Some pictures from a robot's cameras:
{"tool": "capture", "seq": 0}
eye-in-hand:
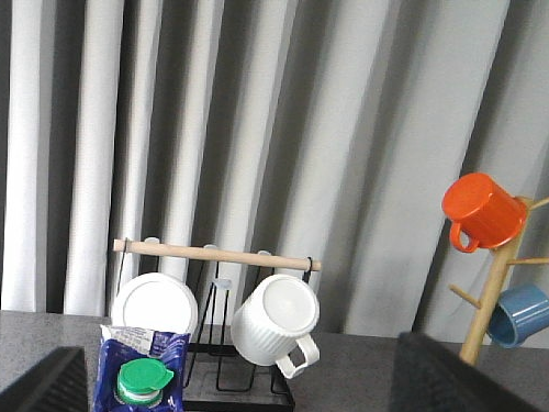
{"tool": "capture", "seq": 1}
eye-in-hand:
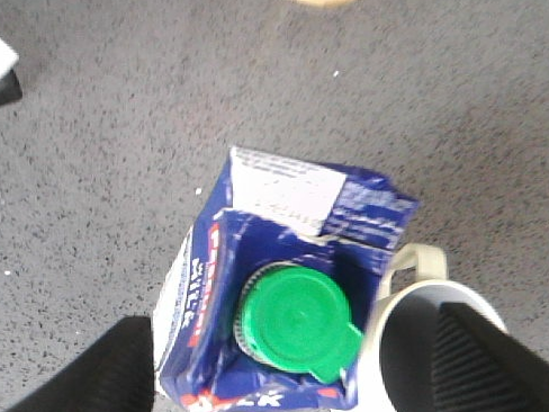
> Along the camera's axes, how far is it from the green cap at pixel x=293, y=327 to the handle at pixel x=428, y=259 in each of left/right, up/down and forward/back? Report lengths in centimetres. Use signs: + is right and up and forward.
7.2, 0.6, 14.4
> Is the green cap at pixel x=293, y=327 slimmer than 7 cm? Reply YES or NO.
YES.
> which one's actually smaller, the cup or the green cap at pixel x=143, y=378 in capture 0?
green cap
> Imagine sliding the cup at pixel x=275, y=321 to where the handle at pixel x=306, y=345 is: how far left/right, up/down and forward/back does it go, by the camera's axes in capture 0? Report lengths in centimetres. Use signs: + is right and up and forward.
3.5, -2.7, 0.5
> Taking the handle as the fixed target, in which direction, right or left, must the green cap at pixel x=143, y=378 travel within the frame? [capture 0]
right
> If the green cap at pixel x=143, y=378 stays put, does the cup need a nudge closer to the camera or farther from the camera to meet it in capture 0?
closer
